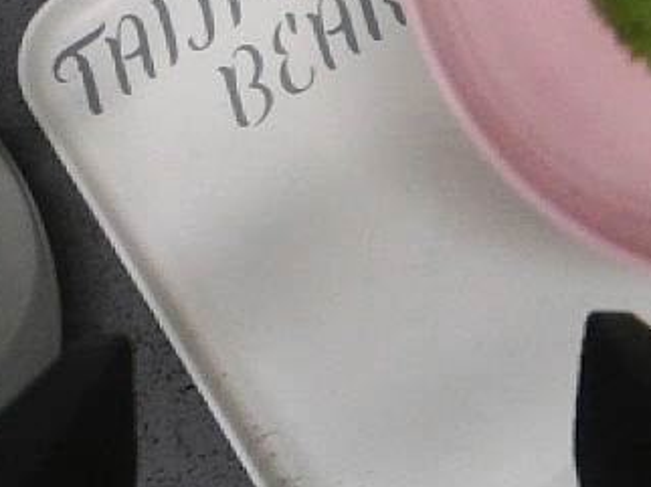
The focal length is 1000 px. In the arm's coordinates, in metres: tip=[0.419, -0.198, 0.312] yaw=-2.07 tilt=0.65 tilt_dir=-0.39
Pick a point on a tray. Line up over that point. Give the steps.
Tray: at (370, 310)
Where the gripper would land: (389, 404)
Error right in the image: about -0.007 m
Error up in the image: about 0.032 m
Image right, in the arm's axes = (cos(yaw), sin(yaw)) = (cos(-2.07), sin(-2.07)) = (-0.479, -0.878)
Image up, in the arm's axes = (-sin(yaw), cos(yaw)) = (0.878, -0.479)
Move = error right * image right + error up * image up = -0.007 * (-0.479, -0.878) + 0.032 * (0.878, -0.479) = (0.031, -0.009) m
Goal = tip + move = (0.419, -0.198) + (0.031, -0.009) = (0.450, -0.207) m
Length of the move = sqrt(0.031^2 + (-0.009)^2) = 0.032 m
Lined up before moving (within 0.02 m)? 0.032 >= 0.02, so no
